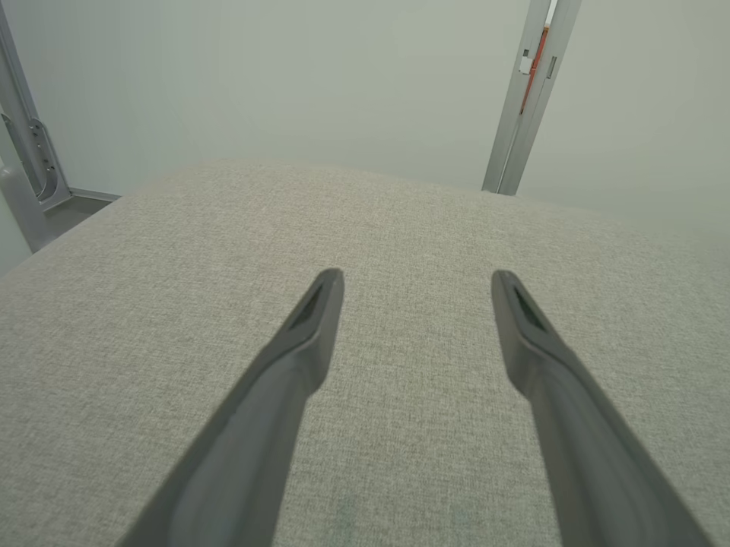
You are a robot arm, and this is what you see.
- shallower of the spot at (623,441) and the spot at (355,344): the spot at (623,441)
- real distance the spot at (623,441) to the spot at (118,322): 10.4 inches
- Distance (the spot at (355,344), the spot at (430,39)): 23.2 inches
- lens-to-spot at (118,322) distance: 9.4 inches
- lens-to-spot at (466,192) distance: 16.8 inches
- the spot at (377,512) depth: 6.4 inches
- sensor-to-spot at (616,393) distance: 8.1 inches
